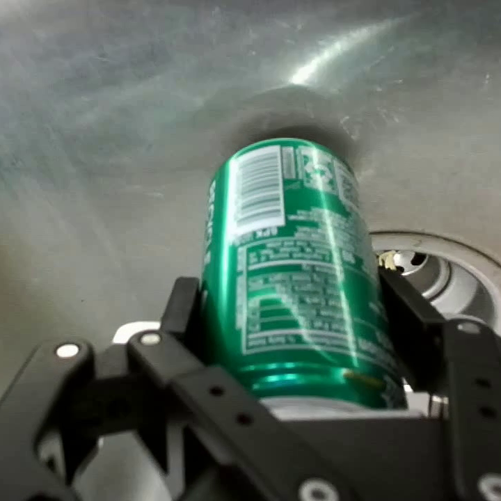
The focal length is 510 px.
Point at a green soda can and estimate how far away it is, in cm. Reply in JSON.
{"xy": [291, 229], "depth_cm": 14.6}
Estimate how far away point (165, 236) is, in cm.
24.1
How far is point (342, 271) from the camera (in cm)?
13.9
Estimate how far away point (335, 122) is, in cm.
18.2
